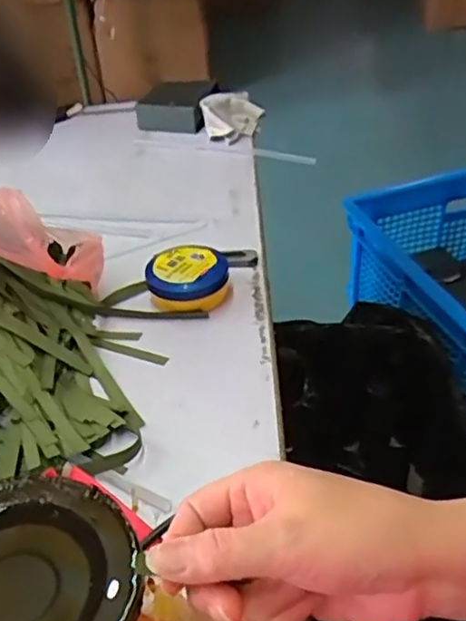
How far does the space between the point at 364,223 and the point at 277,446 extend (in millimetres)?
735

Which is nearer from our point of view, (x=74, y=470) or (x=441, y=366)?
(x=74, y=470)

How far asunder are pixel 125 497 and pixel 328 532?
188mm

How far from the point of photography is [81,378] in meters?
0.502

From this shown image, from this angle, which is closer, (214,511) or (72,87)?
(214,511)

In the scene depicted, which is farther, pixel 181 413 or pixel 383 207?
pixel 383 207

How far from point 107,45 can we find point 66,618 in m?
2.596

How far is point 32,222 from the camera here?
1.569 ft

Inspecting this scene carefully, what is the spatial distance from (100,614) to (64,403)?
0.220 m

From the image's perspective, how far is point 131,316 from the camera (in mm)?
561

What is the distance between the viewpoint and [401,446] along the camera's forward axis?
1.015 meters

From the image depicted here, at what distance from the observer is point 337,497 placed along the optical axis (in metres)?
0.273

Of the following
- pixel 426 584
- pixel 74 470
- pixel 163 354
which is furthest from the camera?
pixel 163 354

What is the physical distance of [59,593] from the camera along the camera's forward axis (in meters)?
0.283

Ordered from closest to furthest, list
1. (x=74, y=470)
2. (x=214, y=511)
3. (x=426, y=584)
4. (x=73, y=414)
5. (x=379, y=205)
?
(x=426, y=584), (x=214, y=511), (x=74, y=470), (x=73, y=414), (x=379, y=205)

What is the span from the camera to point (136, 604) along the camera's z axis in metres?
0.269

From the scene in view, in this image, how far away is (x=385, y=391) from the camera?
1.012m

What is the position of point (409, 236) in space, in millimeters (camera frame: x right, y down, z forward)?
(329, -138, 1241)

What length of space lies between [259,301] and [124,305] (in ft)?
0.392

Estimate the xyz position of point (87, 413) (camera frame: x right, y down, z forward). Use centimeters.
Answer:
(-10.6, 7.5, 46.3)

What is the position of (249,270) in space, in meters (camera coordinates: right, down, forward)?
(0.015, -0.037, 0.608)

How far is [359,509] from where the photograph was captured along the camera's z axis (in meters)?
0.269

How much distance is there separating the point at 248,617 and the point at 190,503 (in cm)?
5.7
